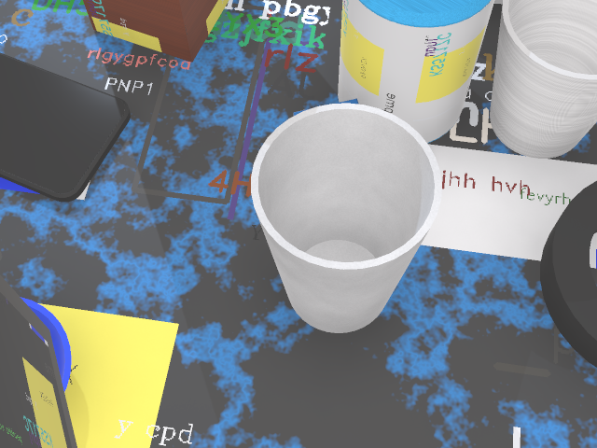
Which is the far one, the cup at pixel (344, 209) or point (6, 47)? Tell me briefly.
That's point (6, 47).
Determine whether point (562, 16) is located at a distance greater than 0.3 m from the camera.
yes
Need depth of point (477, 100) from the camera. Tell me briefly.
0.47 m or so.
